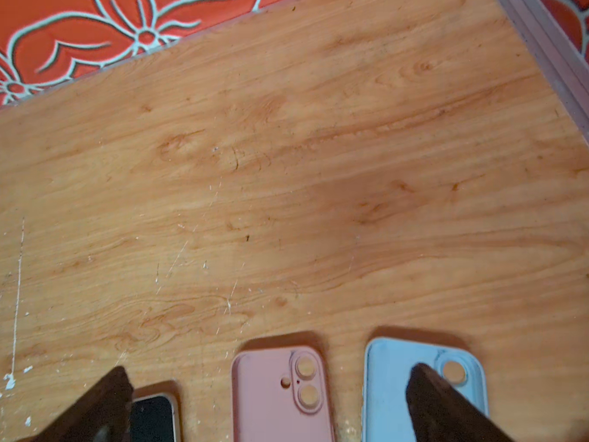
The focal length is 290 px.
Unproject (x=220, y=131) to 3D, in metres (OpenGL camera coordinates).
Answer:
(-0.084, 0.094, -0.315)

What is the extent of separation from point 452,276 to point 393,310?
5.1cm

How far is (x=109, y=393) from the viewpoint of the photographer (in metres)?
0.079

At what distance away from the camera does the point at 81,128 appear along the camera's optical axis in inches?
14.06

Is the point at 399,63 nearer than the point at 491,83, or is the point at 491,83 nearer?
the point at 491,83

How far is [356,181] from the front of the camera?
269 mm

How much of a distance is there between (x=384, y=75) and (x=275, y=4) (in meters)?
0.183

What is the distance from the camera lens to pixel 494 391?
0.675 feet

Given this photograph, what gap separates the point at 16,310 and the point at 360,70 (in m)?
0.437

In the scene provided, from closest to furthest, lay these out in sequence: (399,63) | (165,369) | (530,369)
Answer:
(530,369), (165,369), (399,63)

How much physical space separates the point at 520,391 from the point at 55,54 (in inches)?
24.30

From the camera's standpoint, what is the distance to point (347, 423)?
0.697 feet

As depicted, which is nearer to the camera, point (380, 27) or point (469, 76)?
point (469, 76)

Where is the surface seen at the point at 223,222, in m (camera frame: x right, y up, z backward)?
(-0.071, -0.001, -0.279)

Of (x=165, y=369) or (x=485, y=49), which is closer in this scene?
(x=165, y=369)

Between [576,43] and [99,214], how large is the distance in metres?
0.533

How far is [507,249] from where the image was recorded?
0.232 metres

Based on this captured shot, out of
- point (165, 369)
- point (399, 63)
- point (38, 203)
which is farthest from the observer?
point (38, 203)

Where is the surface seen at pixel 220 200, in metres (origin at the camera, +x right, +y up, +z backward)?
(-0.076, 0.020, -0.287)

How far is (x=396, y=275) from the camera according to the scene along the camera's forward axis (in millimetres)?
239

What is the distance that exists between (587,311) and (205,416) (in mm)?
280

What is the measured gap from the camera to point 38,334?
27.4 cm

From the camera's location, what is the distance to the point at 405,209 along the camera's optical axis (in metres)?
0.254
